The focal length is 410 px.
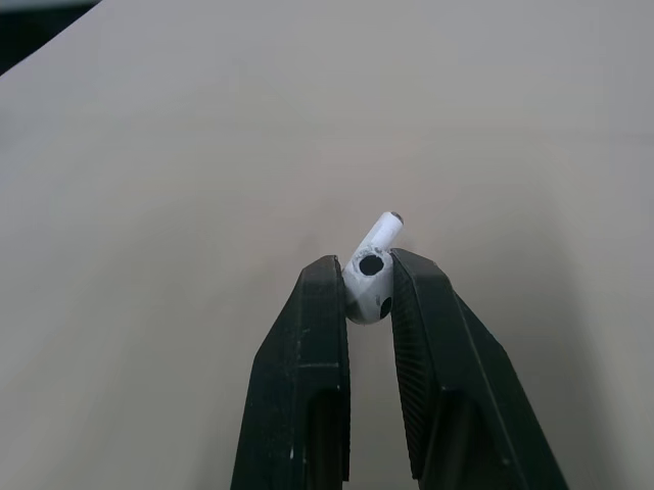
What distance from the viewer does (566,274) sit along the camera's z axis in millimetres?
132

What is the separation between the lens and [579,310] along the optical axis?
12.3 cm

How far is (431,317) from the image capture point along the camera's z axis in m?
0.07

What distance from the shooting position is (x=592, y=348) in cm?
11.5

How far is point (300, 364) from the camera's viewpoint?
6.3cm

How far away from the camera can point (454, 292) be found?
0.238 ft

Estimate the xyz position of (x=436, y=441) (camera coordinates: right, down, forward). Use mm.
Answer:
(18, 31, 64)

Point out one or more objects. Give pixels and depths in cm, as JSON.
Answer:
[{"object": "white earbud", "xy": [368, 280], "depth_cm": 9.1}]

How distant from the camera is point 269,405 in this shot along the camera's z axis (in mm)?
60

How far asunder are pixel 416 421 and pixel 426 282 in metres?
0.02

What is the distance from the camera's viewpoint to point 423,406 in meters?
0.06

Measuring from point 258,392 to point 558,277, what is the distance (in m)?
0.11

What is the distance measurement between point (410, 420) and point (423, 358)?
14 mm

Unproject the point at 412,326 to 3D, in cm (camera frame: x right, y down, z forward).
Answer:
(1.5, 1.4, 7.1)
